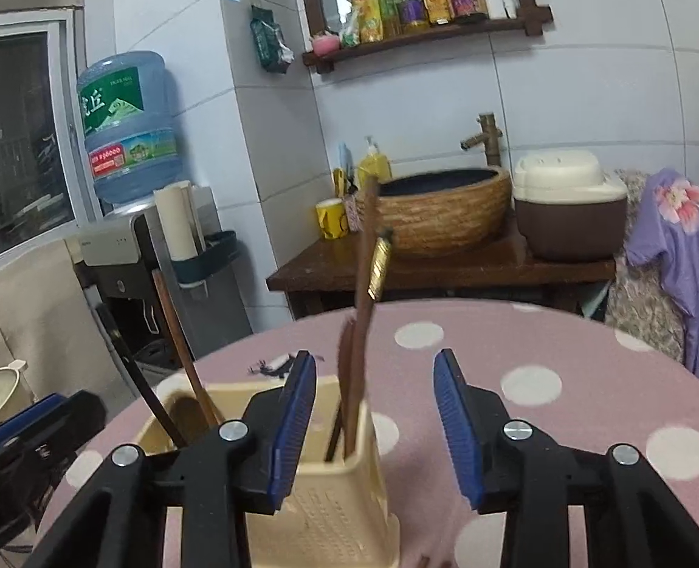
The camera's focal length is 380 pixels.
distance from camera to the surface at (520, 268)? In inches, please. About 25.8 inches.
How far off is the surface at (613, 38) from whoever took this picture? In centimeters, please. It's 68.9 centimeters away.
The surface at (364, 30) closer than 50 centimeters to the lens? no
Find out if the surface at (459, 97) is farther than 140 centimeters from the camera no
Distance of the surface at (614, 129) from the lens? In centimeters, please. Somewhere near 81.3 centimeters.
